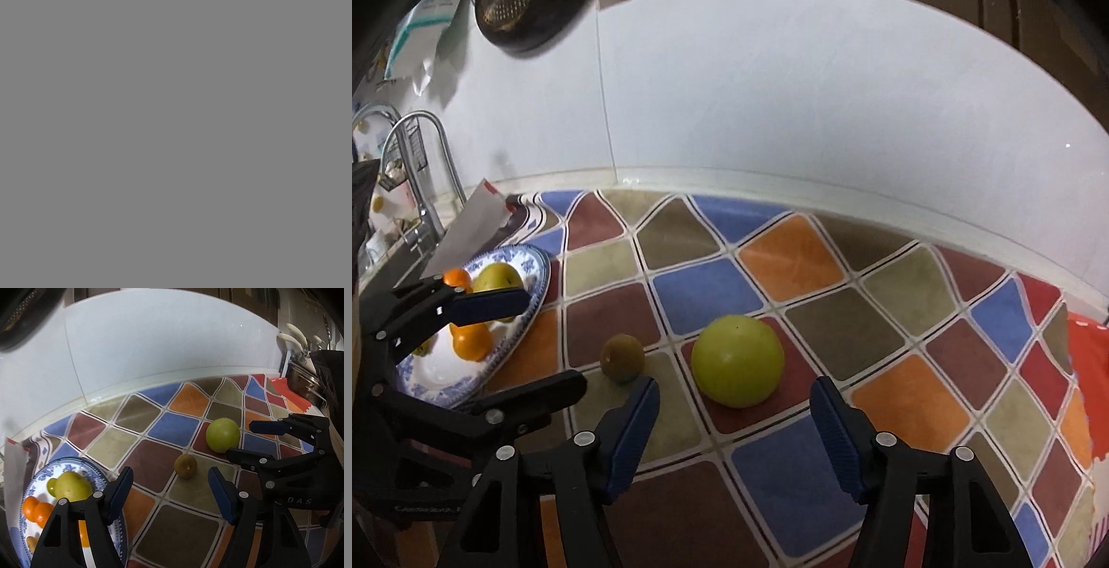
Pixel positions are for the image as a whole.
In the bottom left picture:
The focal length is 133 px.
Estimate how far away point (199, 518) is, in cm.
12.0
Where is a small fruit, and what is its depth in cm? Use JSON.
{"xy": [185, 466], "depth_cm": 14.5}
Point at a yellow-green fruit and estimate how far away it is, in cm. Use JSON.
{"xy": [72, 489], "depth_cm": 10.0}
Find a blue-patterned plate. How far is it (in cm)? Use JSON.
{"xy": [101, 478], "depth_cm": 14.3}
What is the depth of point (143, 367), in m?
0.229
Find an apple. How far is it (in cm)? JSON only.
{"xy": [222, 435], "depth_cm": 16.0}
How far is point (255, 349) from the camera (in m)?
0.290
